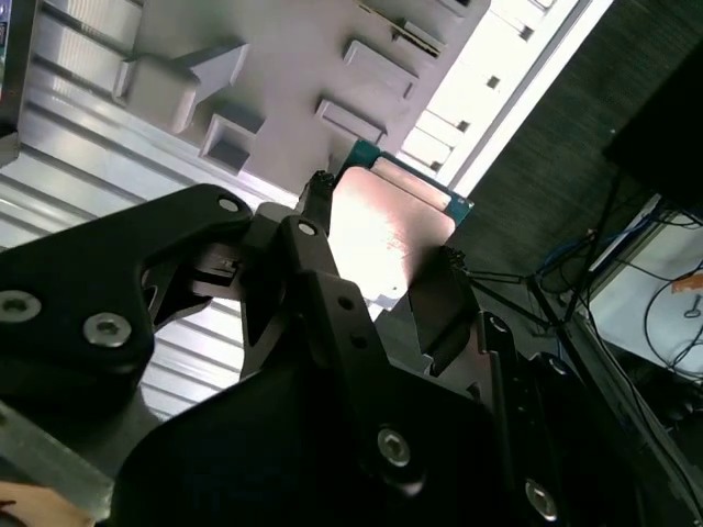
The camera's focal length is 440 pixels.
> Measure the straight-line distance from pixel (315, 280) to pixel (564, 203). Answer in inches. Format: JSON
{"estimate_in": 54.3}
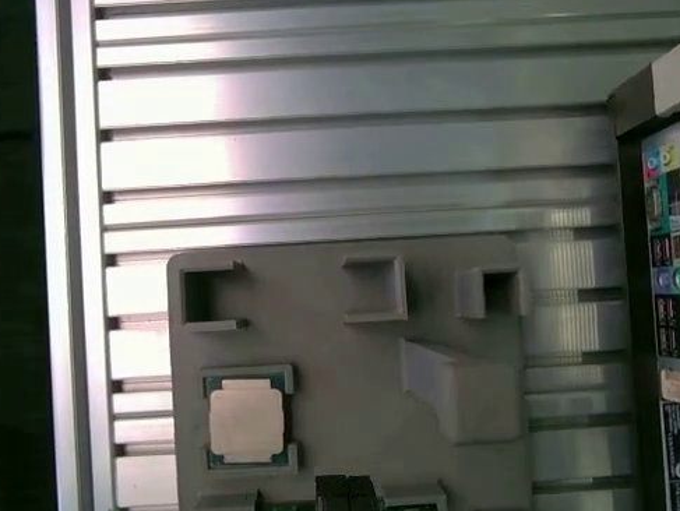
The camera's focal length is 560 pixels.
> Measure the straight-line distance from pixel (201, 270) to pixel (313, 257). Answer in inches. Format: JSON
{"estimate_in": 2.9}
